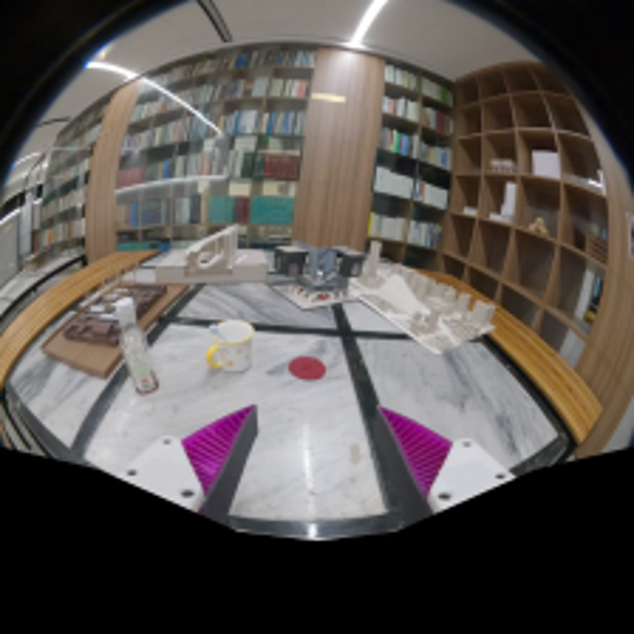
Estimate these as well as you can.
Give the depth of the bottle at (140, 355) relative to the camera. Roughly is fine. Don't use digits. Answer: Fifteen inches.
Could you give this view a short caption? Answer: A gripper with magenta fingers reaches over a tabletop holding everyday items and display models.
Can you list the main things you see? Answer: I see a clear bottle, a white mug with a yellow handle, a red disc, some pale architectural-looking models, a brown wooden board with a dark model on it, and shelves of books.
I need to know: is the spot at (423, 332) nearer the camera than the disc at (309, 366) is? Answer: No.
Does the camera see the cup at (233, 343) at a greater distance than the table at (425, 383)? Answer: No.
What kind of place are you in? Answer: I'm in a library-like room with tall bookshelves and wooden cubbyhole shelving along the walls.
